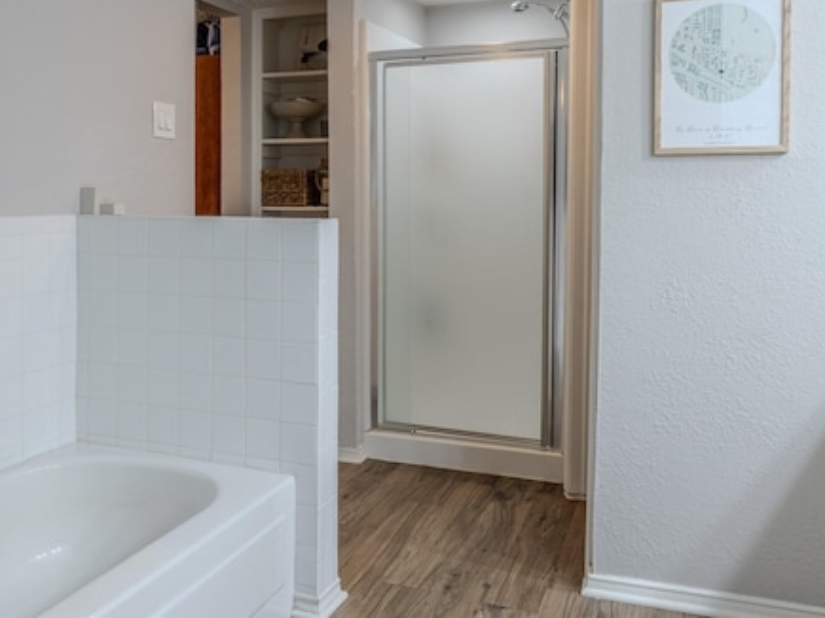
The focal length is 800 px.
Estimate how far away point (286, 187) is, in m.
4.098
